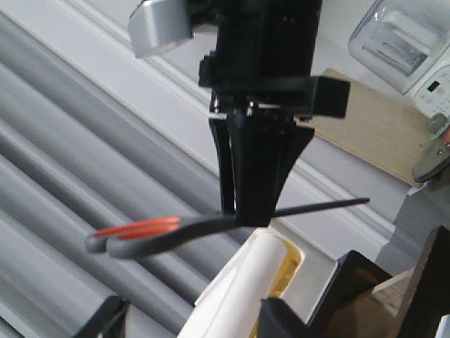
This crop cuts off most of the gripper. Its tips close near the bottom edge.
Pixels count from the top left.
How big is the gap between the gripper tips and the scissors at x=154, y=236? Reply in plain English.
Around 13.6 cm, I'd say.
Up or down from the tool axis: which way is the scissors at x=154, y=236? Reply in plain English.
Move the gripper down.
